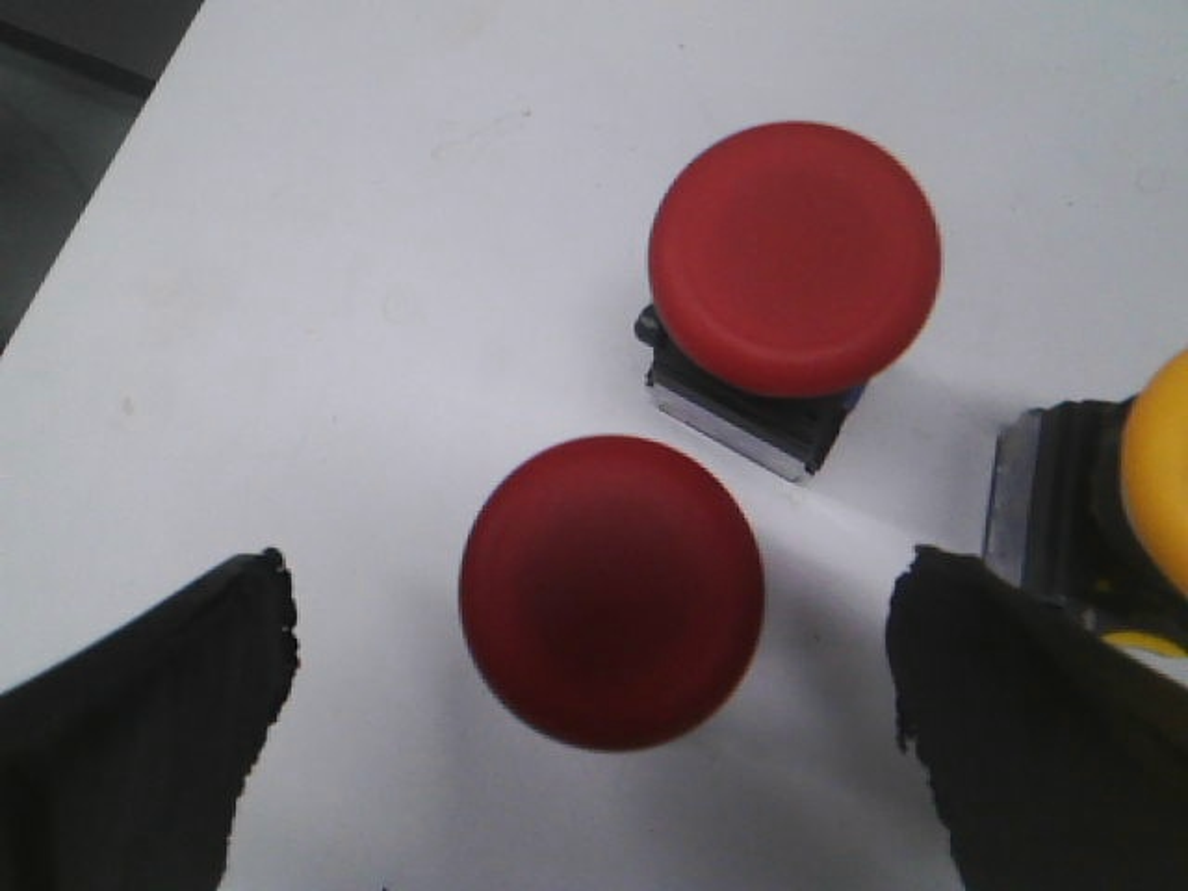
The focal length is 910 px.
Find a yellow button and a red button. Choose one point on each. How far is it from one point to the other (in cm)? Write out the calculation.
Yellow button: pixel (1157, 426), depth ≈ 11.1 cm
Red button: pixel (613, 570), depth ≈ 11.3 cm
Gap across the image ≈ 6.8 cm
Depth gap = 11.3 - 11.1 = 0.2 cm
Distance = sqrt(gap across the image^2 + depth gap^2) = sqrt(6.8^2 + 0.2^2) = 6.8 cm
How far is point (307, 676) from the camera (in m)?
0.188
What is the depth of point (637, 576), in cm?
11.2
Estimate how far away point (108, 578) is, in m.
0.198
